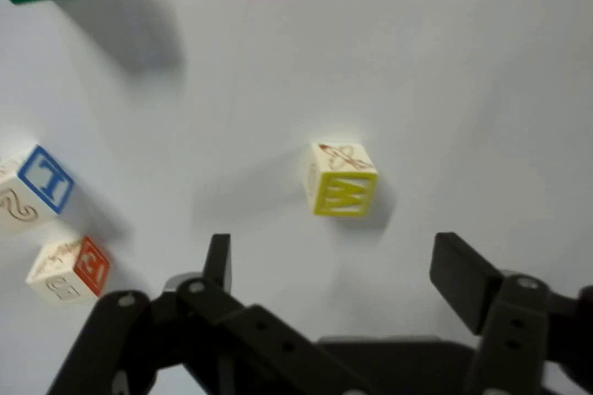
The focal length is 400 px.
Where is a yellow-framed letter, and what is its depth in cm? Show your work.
Location: (345, 183)
Endpoints: (339, 217), (343, 142)
Size in the image = √((343 − 339)² + (217 − 142)²) = 75 px
Real size ≈ 4.4 cm
Depth = focal length × real size / size in the image = 400 × 4.4 / 75 = 23.5 cm
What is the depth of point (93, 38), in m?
0.189
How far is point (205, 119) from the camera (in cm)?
21.9
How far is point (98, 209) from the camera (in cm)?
25.2
